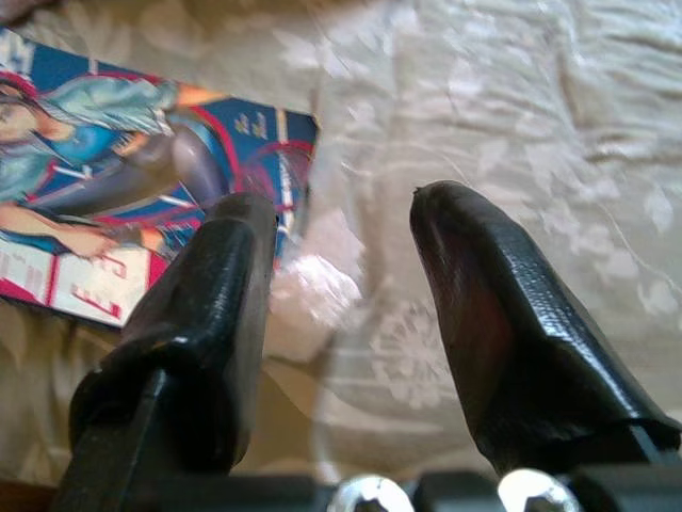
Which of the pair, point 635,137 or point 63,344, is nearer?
point 63,344

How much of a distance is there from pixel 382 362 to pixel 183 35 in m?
0.224

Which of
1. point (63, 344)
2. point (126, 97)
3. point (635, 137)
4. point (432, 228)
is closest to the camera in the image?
point (432, 228)

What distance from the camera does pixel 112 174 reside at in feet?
0.677

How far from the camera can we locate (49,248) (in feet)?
0.620

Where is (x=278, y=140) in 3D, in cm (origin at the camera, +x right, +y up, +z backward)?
(-3.2, 5.8, -22.5)

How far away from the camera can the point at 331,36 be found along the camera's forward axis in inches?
10.99

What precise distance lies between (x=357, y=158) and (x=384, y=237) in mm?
51

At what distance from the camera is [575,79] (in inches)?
12.01

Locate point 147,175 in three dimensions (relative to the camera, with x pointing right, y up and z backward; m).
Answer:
(-0.094, 0.037, -0.209)

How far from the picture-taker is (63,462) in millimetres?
190

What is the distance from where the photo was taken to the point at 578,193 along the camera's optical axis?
26.4 centimetres

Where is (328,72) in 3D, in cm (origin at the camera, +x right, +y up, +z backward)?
(-0.7, 11.2, -26.7)

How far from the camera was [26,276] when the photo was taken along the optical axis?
18.3 centimetres

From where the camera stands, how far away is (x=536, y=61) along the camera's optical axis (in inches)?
12.04

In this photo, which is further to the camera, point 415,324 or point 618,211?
point 618,211

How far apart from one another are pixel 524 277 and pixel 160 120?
213 millimetres

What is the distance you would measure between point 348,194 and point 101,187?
0.403ft

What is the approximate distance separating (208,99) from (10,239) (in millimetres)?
115

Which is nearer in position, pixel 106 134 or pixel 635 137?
pixel 106 134

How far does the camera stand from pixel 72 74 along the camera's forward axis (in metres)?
0.224

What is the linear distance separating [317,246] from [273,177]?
4.2 cm

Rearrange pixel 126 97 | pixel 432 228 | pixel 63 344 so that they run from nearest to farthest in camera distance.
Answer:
1. pixel 432 228
2. pixel 63 344
3. pixel 126 97
